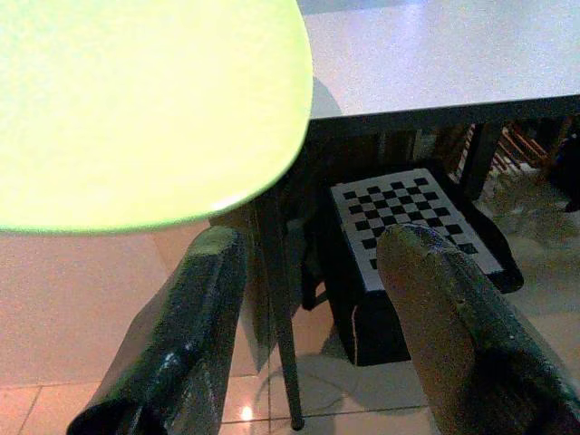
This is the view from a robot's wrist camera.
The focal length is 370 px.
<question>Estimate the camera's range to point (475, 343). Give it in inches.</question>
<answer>2.4 inches.</answer>
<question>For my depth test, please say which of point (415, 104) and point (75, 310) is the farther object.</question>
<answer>Point (75, 310).</answer>
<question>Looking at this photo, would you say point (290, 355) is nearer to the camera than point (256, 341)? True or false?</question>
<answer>True.</answer>
